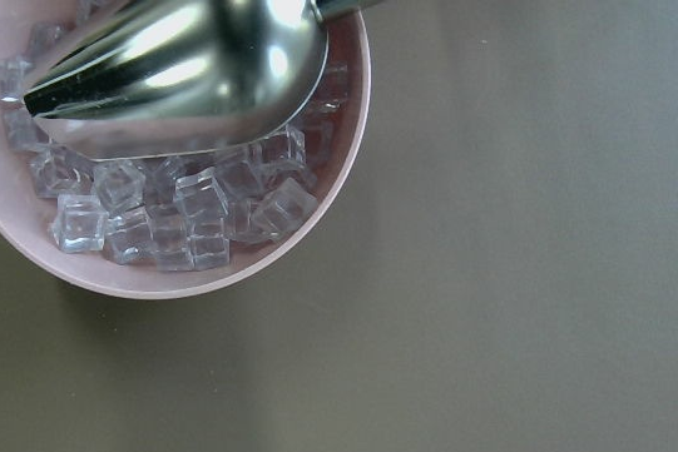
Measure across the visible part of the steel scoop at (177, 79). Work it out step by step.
Real size ≈ 14.9 cm
Opposite edges: (26, 79), (318, 79)
Size in pixels = 318 - 26 = 292 px
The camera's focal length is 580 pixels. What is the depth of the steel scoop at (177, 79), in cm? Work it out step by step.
Distance from the camera = focal length · real size / size in pixels = 580 · 14.9 / 292 = 29.6 cm
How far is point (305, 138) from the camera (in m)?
0.313
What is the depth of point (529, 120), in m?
0.354
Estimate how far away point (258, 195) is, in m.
0.311
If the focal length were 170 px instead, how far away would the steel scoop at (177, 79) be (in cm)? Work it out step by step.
Distance from the camera = focal length · real size / size in pixels = 170 · 14.9 / 292 = 8.7 cm
